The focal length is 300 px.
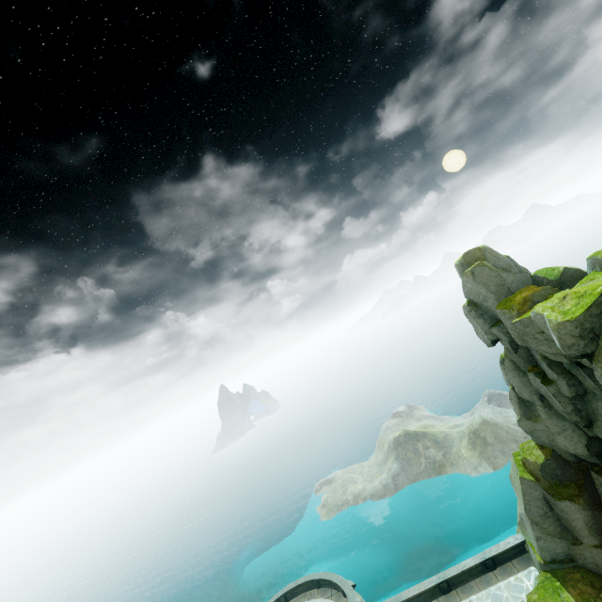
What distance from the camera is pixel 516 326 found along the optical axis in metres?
15.1

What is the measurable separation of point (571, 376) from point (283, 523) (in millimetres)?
85774

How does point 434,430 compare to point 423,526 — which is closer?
point 423,526

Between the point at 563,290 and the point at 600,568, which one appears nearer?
the point at 563,290

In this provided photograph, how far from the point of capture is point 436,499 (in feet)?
165

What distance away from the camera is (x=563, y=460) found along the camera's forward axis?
1994 centimetres

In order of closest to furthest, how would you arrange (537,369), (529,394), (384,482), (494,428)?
(537,369) → (529,394) → (494,428) → (384,482)

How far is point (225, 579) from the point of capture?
214ft

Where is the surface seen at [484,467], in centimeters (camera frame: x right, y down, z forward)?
(2915, 2647, 4772)

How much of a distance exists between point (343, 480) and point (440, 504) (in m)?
22.1

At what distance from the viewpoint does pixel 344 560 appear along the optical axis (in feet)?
156

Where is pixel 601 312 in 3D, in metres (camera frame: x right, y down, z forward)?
(11.29, 0.44, 11.31)

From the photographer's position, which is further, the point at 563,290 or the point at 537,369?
the point at 537,369

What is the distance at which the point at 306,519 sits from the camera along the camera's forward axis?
6212cm

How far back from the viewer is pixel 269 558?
193 ft

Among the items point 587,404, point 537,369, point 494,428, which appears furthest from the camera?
point 494,428

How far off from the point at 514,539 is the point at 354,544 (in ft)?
126

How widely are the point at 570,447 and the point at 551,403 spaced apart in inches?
125

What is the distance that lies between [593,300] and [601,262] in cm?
354

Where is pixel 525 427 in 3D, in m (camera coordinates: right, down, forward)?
(15.40, 8.68, 20.66)

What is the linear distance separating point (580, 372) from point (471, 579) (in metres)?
18.4

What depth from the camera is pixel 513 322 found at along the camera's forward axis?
599 inches

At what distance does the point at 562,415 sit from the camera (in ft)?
57.4
